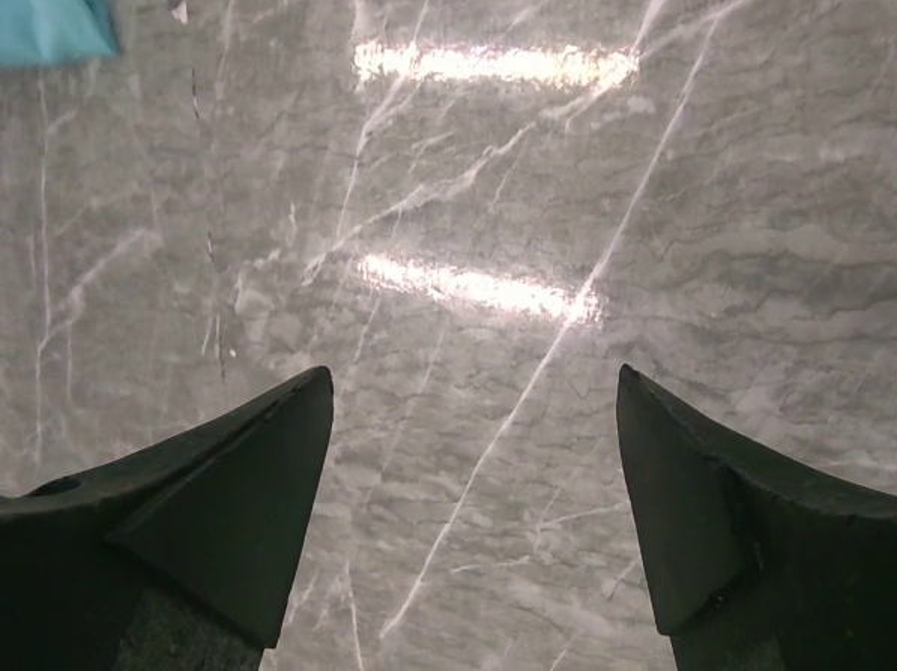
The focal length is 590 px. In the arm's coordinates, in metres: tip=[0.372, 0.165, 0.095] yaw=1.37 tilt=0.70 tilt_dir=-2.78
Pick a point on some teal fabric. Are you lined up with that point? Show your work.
Teal fabric: at (54, 9)
Where the gripper would land if it went straight down: (571, 299)
Gap right in the picture ≈ -0.239 m
Gap up in the picture ≈ 0.114 m
Picture right, in the arm's axes = (cos(yaw), sin(yaw)) = (cos(1.37), sin(1.37)) = (0.199, 0.980)
Picture up, in the arm's axes = (-sin(yaw), cos(yaw)) = (-0.980, 0.199)
Move = gap right · picture right + gap up · picture up = -0.239 · (0.199, 0.980) + 0.114 · (-0.980, 0.199) = (-0.159, -0.212) m
New position = tip + move = (0.372, 0.165) + (-0.159, -0.212) = (0.213, -0.047) m
Distance to move = √((-0.159)² + (-0.212)²) = 0.265 m
Lined up (within 0.02 m)? 0.265 ≥ 0.02, so no
